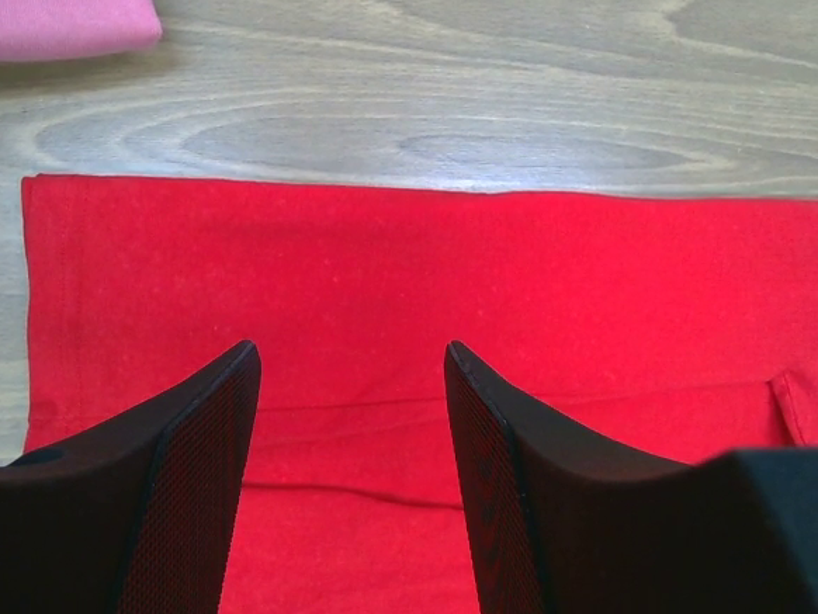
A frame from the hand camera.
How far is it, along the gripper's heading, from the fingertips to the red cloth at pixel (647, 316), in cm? 9.0 centimetres
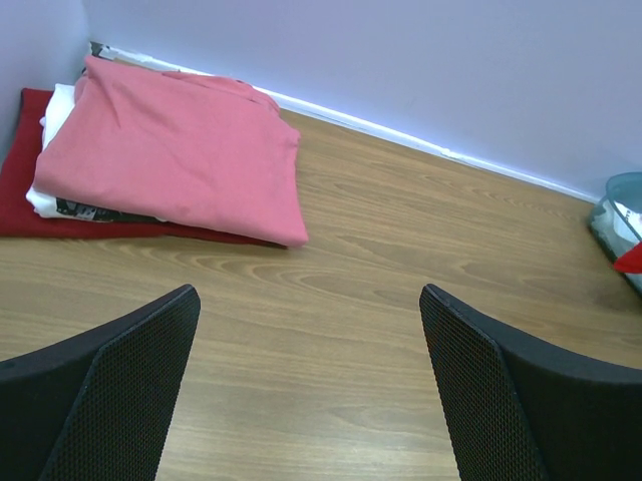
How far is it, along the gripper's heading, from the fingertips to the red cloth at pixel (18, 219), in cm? 18.0 centimetres
